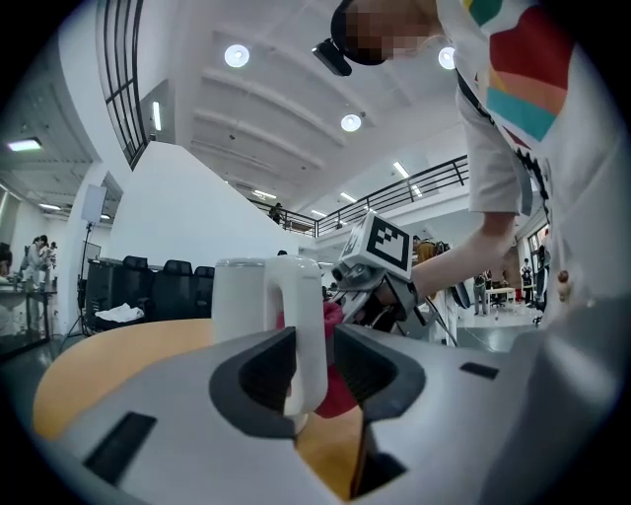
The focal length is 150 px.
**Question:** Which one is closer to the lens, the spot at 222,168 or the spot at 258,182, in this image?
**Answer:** spot at 222,168

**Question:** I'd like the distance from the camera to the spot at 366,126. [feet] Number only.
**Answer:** 13.5

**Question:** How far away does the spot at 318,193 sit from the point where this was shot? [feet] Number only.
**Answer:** 20.6

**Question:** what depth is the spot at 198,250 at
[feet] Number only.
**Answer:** 6.6

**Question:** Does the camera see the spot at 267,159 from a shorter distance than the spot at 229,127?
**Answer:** no

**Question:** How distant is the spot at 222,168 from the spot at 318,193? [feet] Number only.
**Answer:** 15.1

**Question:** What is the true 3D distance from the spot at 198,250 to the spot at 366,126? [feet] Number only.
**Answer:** 19.9

